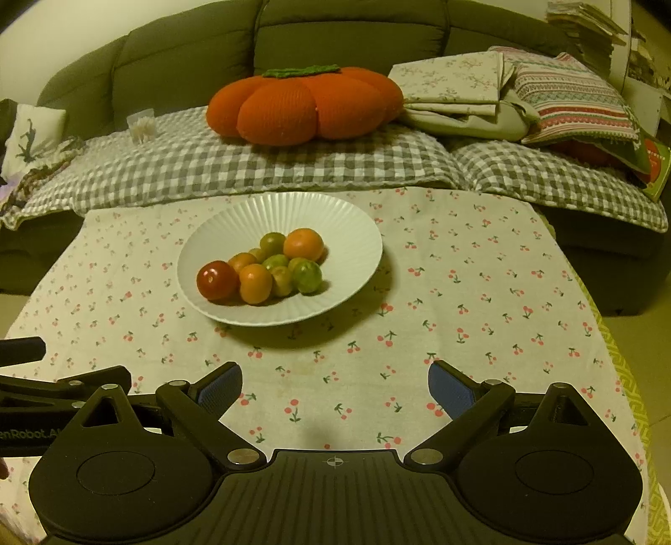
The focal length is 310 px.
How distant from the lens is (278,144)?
44.3 centimetres

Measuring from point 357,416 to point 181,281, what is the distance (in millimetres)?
200

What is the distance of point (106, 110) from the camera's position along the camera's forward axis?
79.4 centimetres

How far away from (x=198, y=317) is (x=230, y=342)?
1.94 inches

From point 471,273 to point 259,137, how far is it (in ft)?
1.171

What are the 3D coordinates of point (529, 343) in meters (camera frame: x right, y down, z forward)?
(0.184, 0.051, 0.254)

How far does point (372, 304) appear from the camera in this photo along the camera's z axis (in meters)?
0.298

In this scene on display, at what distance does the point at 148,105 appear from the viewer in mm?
801

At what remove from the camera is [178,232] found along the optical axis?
1.326ft

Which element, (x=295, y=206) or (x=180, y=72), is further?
(x=180, y=72)

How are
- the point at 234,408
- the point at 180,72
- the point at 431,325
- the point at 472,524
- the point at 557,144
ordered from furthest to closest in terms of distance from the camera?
the point at 180,72
the point at 557,144
the point at 431,325
the point at 234,408
the point at 472,524

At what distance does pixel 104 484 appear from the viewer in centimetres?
3.8

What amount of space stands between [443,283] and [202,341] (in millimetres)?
247

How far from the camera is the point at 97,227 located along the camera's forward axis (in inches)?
17.29

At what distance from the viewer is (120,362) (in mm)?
255

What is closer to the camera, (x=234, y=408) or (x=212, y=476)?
(x=212, y=476)

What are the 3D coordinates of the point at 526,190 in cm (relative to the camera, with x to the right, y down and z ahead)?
(31.3, -16.3, 43.0)
